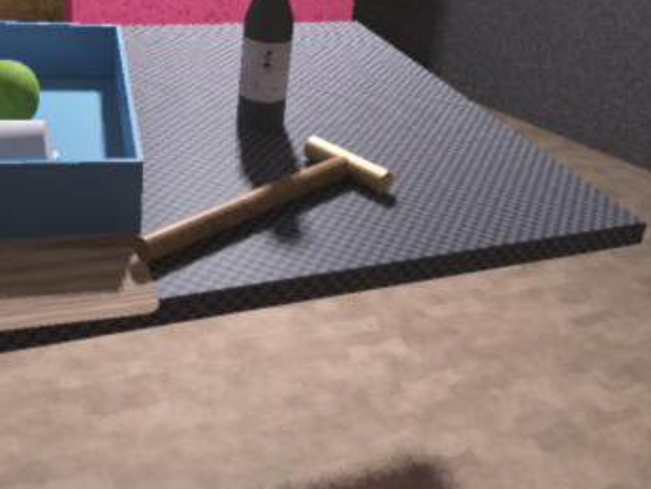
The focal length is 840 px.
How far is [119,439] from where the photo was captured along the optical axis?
1741 millimetres

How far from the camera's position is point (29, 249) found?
0.758 meters

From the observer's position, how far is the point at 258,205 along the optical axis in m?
0.837

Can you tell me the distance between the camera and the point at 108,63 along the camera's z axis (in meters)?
1.104

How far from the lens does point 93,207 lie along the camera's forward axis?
77.6 centimetres

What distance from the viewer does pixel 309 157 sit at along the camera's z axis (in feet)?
3.174

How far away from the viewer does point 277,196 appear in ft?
2.804

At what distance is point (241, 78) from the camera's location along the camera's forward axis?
101.0 cm

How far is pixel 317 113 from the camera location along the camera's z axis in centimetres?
110.1
